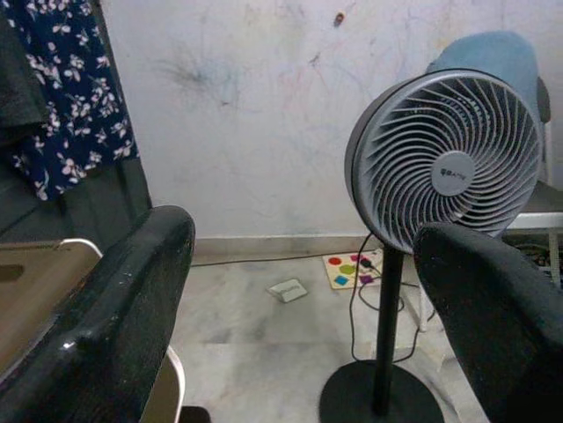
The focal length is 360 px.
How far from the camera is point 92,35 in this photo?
0.910 meters

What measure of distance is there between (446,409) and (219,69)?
112.8 cm

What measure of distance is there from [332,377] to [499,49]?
3.268 feet

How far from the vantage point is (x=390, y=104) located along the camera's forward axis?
1.447 ft

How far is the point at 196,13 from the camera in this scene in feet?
3.495

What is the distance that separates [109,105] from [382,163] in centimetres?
80.4

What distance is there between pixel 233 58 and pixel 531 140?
899 mm

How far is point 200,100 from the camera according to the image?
3.870ft

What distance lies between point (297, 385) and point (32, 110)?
2.757 feet

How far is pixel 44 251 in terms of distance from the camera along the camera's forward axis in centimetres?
30.2

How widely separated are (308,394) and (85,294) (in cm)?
95.0

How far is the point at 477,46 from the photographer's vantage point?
1005 mm

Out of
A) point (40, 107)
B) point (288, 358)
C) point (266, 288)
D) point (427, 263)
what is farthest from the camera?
point (266, 288)

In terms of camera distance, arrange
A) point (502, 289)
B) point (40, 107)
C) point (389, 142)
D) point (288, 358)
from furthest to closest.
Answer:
point (288, 358) → point (40, 107) → point (389, 142) → point (502, 289)

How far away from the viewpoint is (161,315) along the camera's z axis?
7.7 cm

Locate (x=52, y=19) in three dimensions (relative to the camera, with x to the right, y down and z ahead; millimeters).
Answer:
(-518, -429, 803)

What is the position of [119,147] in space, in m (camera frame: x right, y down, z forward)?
(-0.459, -0.177, 1.000)

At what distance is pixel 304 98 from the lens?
116.2 cm

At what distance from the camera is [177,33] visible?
1092 mm

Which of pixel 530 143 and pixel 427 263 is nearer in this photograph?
pixel 427 263

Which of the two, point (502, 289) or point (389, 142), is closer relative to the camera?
point (502, 289)

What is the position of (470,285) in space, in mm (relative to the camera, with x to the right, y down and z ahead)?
(40, 16, 77)

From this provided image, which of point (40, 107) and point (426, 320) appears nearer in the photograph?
point (40, 107)
